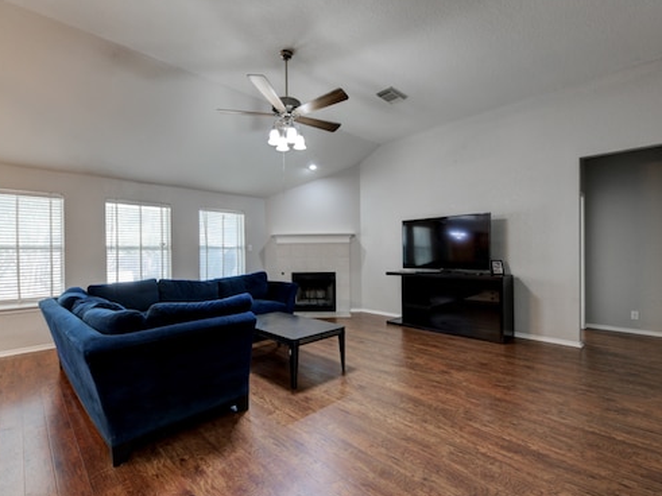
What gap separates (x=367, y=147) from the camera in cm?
603

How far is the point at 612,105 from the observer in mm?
3733

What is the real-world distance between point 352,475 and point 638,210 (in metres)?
5.21

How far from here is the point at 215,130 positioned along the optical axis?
14.9 ft

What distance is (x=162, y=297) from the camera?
461 cm

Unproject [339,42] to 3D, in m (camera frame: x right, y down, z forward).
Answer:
(0.07, -1.94, 3.09)

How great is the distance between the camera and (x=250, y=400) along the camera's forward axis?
2732 mm

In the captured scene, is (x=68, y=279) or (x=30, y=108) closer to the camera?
(x=30, y=108)

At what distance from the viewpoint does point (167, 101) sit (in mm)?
3869

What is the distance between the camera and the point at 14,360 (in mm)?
3824

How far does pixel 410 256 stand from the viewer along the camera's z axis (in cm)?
535

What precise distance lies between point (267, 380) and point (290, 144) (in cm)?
233

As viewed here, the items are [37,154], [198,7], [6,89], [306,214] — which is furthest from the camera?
[306,214]

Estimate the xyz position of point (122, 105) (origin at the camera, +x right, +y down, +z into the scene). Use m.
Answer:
(-2.39, -1.62, 3.70)

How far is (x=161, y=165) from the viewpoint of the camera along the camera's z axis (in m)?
4.97

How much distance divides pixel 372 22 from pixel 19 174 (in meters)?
4.69

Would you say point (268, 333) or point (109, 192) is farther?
point (109, 192)

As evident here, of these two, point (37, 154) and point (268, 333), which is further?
point (37, 154)

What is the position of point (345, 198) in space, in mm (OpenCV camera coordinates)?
(292, -989, 6605)

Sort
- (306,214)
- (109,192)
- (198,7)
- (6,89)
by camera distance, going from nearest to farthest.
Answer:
(198,7) → (6,89) → (109,192) → (306,214)

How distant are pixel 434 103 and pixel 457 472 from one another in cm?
413

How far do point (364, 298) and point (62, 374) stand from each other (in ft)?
15.2

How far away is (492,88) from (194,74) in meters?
3.52
